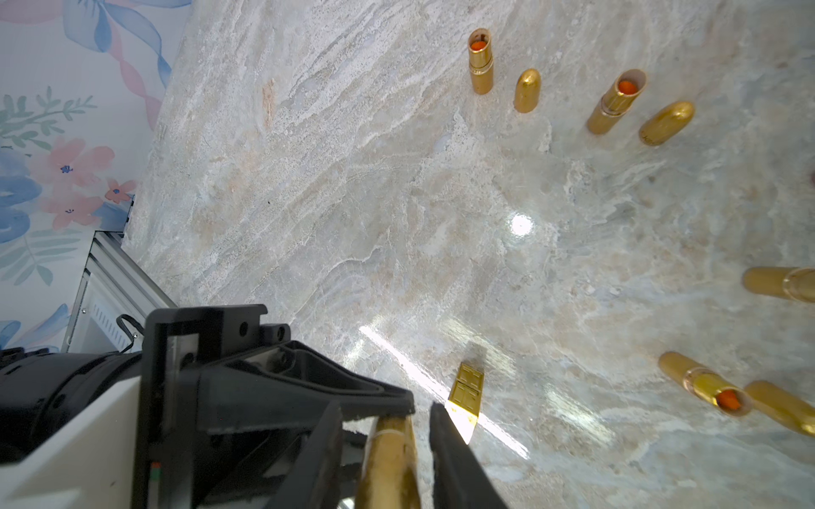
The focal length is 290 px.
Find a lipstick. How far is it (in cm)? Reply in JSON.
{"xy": [388, 472], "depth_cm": 7.6}
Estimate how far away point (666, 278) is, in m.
0.216
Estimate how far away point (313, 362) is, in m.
0.149
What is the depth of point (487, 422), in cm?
26.3
